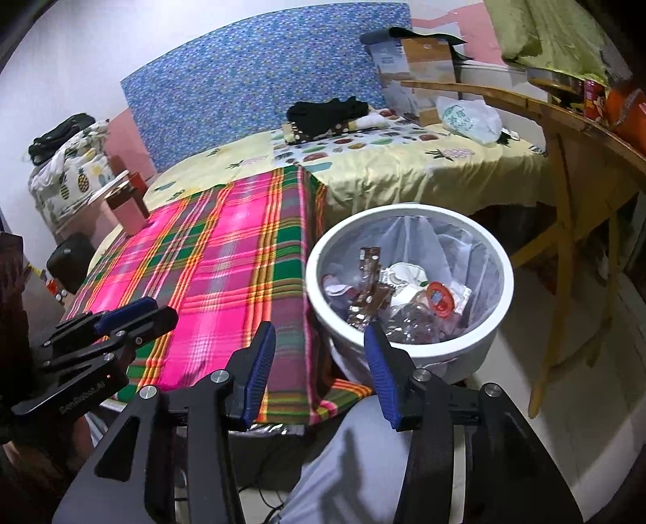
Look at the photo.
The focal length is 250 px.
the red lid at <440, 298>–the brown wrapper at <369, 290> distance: 9 cm
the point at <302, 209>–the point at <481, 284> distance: 30 cm
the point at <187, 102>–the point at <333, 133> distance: 99 cm
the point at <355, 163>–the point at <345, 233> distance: 48 cm
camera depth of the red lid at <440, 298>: 27 cm
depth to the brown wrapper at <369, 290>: 29 cm
